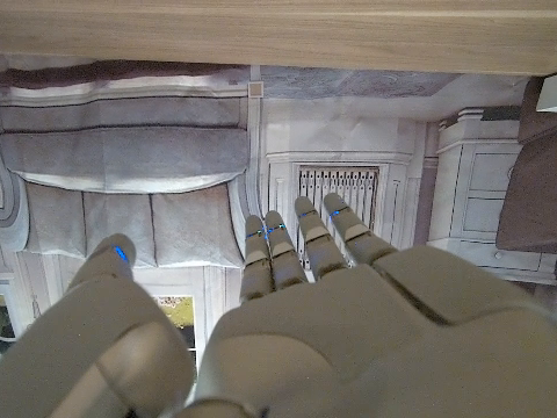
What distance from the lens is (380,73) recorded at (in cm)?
45.6

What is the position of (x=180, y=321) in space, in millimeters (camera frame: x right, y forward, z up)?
(-221, 552, -230)

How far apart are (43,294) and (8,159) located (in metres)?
0.314

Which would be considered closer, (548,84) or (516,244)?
(548,84)

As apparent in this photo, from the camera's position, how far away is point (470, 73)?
1.490 feet

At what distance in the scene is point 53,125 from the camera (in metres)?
0.500

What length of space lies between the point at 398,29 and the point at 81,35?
17.05 inches

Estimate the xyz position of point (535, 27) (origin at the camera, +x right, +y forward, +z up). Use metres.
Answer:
(0.266, 0.306, 0.174)

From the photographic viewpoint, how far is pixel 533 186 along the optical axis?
47.8 centimetres

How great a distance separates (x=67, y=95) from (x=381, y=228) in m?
0.668

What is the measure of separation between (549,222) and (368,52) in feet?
1.287

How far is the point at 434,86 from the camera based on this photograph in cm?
46.3

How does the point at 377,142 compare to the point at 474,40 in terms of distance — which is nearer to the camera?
the point at 474,40

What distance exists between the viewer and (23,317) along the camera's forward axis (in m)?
0.615

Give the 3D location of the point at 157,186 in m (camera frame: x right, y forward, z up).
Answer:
(-0.244, 0.494, 0.041)

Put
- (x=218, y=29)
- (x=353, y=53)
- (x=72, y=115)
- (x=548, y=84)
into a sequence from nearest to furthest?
(x=218, y=29), (x=353, y=53), (x=548, y=84), (x=72, y=115)

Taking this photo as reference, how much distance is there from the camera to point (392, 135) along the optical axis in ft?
1.578

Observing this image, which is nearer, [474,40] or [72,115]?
[474,40]

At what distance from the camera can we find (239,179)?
0.493 m

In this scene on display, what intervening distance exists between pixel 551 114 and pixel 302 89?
0.389 metres

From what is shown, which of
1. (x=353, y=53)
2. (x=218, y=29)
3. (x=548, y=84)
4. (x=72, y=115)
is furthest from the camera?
(x=72, y=115)

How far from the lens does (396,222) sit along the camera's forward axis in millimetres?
519

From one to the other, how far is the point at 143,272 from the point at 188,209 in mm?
164
